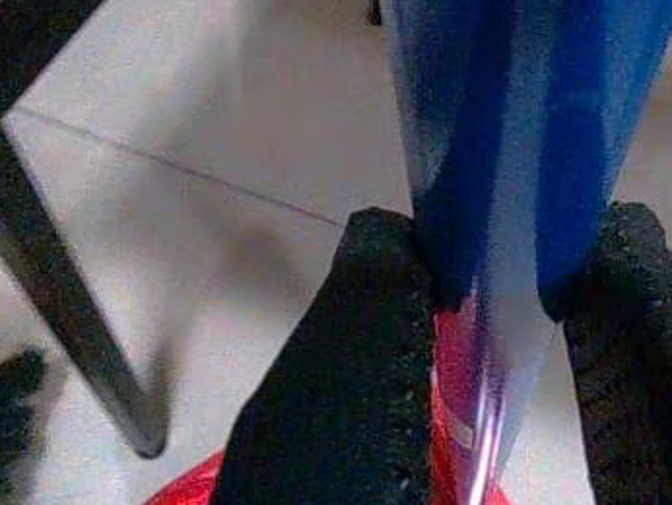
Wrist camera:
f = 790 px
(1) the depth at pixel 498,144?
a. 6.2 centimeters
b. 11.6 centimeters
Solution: a
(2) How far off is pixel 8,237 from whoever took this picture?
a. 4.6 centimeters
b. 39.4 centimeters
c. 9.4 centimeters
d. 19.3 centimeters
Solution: b
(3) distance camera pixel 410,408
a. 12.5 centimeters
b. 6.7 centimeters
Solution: b
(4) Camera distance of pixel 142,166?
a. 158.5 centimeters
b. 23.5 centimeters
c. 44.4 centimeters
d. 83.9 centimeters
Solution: d
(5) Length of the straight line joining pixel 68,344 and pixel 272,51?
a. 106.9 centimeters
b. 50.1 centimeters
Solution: b
